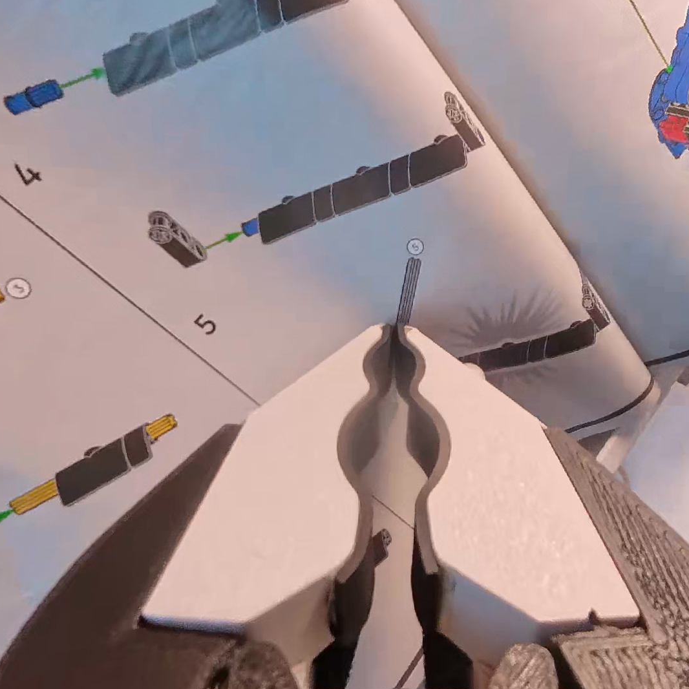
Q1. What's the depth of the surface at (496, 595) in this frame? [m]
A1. About 0.063 m.

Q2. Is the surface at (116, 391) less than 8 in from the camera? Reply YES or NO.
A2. YES.

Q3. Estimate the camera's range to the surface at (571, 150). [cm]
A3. About 14.5 cm.

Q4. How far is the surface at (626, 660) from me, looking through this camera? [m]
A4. About 0.055 m.

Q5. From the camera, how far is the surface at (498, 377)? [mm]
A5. About 155 mm.

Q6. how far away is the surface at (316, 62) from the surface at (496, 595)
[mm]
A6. About 114 mm.

